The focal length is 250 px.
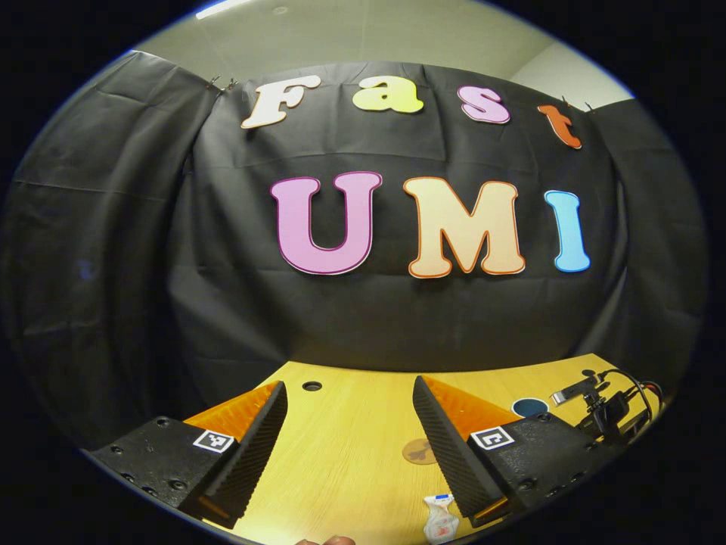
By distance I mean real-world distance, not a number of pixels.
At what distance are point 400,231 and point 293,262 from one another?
305 mm

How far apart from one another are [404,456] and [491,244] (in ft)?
1.988

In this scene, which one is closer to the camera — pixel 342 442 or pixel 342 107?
pixel 342 442

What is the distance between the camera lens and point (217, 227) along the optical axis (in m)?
0.653

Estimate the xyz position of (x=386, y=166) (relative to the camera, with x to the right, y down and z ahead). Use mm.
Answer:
(66, -328, 600)

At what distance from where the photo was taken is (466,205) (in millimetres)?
592

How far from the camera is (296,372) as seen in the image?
0.652 m

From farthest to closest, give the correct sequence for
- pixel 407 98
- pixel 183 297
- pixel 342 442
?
pixel 183 297
pixel 407 98
pixel 342 442

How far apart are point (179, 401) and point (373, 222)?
0.981 metres

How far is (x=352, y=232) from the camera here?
24.63 inches

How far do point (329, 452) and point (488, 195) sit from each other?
77.9 cm

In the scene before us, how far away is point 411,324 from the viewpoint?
0.646 meters

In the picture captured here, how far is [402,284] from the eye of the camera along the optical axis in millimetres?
635

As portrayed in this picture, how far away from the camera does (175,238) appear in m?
0.622

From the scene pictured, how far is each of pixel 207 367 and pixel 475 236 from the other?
956 mm

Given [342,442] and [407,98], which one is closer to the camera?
[342,442]

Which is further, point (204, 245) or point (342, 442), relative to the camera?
point (204, 245)

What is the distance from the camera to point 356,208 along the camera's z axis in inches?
24.29

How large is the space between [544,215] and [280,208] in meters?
0.782

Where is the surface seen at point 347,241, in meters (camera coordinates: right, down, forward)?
(-0.040, -0.092, 0.630)

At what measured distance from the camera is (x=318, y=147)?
0.607 m

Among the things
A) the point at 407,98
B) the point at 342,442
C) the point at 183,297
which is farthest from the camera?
the point at 183,297

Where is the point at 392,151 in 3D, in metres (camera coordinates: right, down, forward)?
(0.087, -0.380, 0.592)
